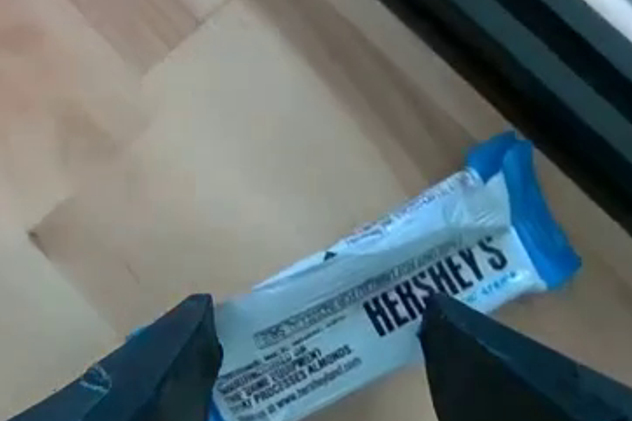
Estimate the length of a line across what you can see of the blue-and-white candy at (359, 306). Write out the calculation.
Real size ≈ 2.7 cm
Edge pixels: (328, 250), (394, 367)
Size in pixels = √((394 − 328)² + (367 − 250)²) = 134 px
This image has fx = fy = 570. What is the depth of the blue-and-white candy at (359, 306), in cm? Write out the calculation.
Depth = focal length × real size ÷ size in pixels = 570 × 2.7 ÷ 134 = 11.5 cm
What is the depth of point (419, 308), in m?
0.114
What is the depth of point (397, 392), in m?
0.121
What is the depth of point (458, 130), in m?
0.128
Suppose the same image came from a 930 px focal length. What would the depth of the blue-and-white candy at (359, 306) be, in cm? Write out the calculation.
Depth = focal length × real size ÷ size in pixels = 930 × 2.7 ÷ 134 = 18.7 cm
